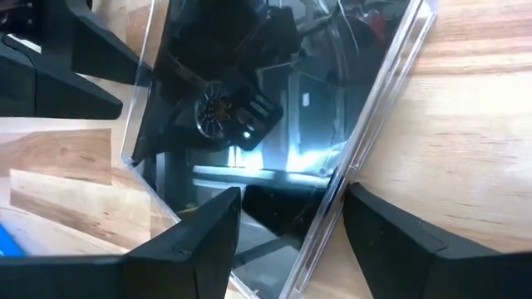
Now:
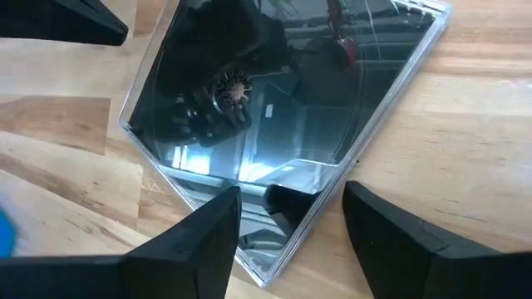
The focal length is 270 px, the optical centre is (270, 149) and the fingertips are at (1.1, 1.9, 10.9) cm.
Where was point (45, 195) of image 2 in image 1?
[59, 229]
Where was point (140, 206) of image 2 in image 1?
[151, 233]
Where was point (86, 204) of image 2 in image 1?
[99, 235]
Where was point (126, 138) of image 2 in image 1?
[128, 171]
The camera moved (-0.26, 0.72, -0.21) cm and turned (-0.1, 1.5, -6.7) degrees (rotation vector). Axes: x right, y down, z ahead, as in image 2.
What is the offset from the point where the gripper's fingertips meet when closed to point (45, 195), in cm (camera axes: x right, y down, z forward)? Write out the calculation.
In image 1: (59, 229)
Lens distortion: small
Without the rotation = (59, 229) rotated by (0.1, -1.5, 6.7) degrees = (39, 204)
Shift in y = 204 − 195 = 9 px, too small to triangulate
Depth ≈ 22.2 cm
Right of the camera ≈ -18.9 cm
Down from the camera ≈ 3.8 cm
From the fingertips = (right, down, depth) − fingertips = (-18.9, 3.8, 22.2) − (1.1, 1.9, 10.9) = (-20.0, 1.9, 11.3) cm
Between the fingers? no
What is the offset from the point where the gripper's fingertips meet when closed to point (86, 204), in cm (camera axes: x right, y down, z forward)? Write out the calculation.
In image 1: (99, 235)
Lens distortion: small
Without the rotation = (99, 235) rotated by (0.1, -1.5, 6.7) degrees = (80, 215)
Shift in y = 215 − 204 = 11 px
Pixels from centre = 215 − 149 = 66 px
Depth = (focal length × move down − pixels from centre × move ahead) / shift = (270 × 0.72 − 66 × (-0.21)) / 11 = (194.4 − (-13.86)) / 11 = 208.26 / 11 = 18.9 cm
Right of the camera ≈ -13.1 cm
Down from the camera ≈ 3.9 cm
From the fingertips = (right, down, depth) − fingertips = (-13.1, 3.9, 18.9) − (1.1, 1.9, 10.9) = (-14.2, 2.0, 8.0) cm
Between the fingers? no
